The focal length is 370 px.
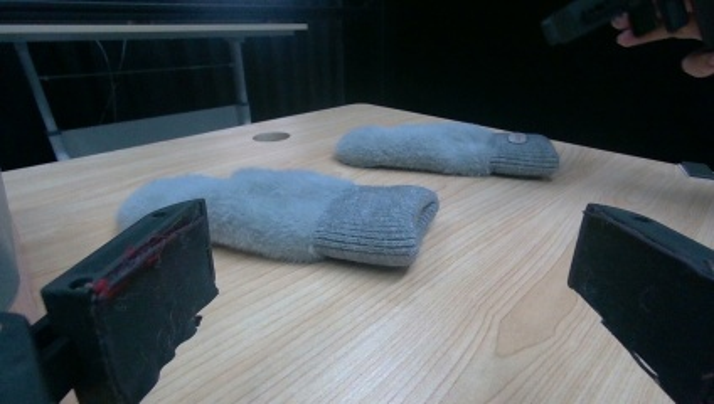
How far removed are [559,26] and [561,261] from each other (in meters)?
0.173

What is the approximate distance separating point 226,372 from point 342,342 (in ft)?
0.173

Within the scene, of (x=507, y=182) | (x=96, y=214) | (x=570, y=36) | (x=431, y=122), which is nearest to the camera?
(x=570, y=36)

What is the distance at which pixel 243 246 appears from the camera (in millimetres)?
238

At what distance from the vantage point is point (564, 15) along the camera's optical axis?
264 mm

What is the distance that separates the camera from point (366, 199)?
0.774 feet

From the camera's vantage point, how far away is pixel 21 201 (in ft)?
1.040

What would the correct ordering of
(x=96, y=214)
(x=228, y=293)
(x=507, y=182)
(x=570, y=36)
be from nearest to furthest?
(x=228, y=293) < (x=570, y=36) < (x=96, y=214) < (x=507, y=182)

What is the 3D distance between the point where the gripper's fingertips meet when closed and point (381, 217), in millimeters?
101

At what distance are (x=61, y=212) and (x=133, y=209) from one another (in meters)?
0.096

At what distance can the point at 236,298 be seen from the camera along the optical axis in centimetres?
20.1

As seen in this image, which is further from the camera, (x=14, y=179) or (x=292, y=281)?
(x=14, y=179)

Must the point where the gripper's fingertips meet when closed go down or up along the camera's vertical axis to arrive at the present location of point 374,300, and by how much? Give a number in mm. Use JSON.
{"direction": "down", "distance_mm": 46}

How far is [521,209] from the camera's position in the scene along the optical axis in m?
0.296

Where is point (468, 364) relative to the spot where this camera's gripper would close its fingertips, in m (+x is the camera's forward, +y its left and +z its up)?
(0.047, -0.040, -0.064)

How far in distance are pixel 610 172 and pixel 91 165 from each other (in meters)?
0.550

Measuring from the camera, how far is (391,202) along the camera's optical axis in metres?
0.226

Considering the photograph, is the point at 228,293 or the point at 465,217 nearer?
the point at 228,293

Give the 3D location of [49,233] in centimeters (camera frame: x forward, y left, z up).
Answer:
(26.7, 22.7, -2.3)

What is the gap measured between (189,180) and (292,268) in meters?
0.112

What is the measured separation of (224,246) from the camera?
0.250 m

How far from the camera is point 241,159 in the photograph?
0.414 metres

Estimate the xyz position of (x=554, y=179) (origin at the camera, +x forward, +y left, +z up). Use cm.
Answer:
(35.5, -19.3, 2.3)

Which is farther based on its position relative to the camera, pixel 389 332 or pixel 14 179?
pixel 14 179

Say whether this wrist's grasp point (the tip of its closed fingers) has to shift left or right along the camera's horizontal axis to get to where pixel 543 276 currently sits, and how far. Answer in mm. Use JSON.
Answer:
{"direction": "right", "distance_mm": 101}

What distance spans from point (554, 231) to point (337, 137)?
11.96 inches

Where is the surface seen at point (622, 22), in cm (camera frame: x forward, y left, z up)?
(30.1, -22.0, 14.9)
